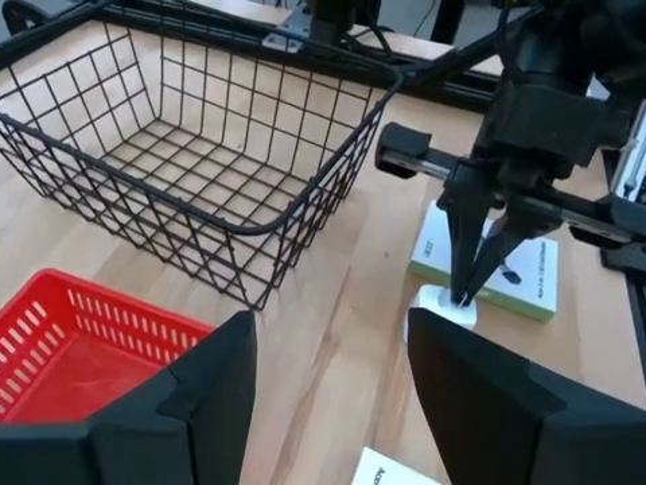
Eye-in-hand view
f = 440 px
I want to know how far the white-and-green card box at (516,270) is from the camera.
Depth: 14.8 inches.
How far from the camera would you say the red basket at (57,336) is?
Maybe 11.2 inches.
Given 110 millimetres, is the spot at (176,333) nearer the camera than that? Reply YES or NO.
NO
